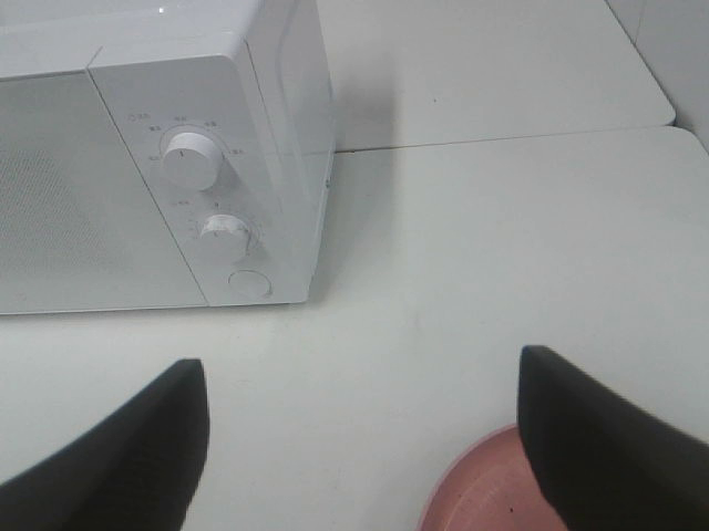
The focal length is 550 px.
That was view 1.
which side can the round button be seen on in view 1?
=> Left
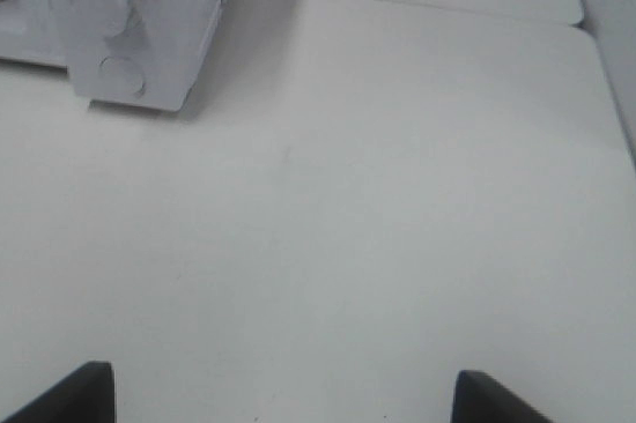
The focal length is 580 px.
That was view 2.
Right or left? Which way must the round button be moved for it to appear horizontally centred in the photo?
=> Right
